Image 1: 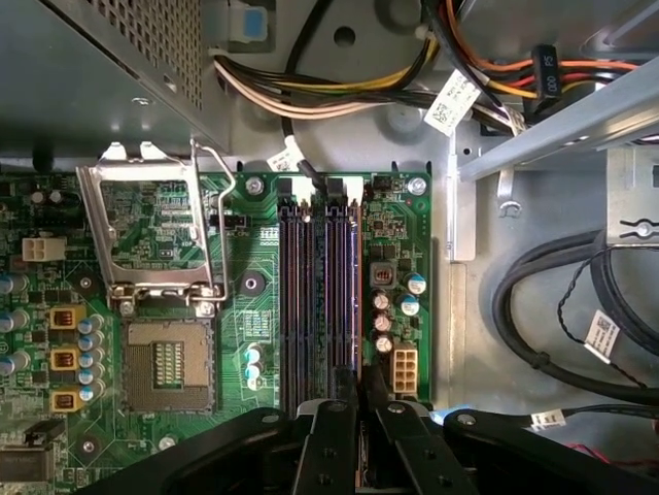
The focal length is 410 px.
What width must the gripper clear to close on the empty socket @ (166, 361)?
Around 1.6 inches, I'd say.

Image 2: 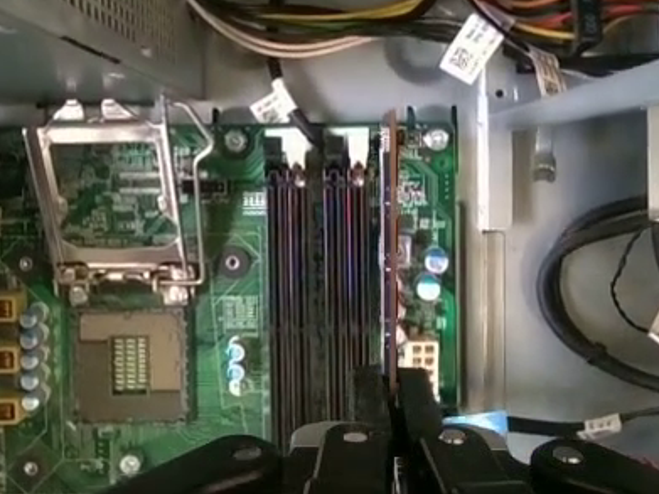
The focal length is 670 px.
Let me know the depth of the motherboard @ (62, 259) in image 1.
The motherboard @ (62, 259) in image 1 sits about 7.1 inches away.

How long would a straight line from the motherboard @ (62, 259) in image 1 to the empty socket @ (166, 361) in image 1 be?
Around 2.5 inches, point to point.

